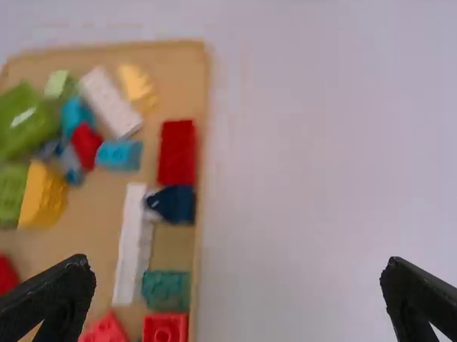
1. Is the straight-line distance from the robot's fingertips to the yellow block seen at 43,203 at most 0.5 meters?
Yes
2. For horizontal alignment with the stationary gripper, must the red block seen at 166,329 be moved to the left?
No
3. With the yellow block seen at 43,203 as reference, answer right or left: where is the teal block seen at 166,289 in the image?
Right
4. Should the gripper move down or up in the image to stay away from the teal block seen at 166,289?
Up
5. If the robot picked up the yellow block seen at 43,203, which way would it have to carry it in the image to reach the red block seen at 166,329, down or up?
Down
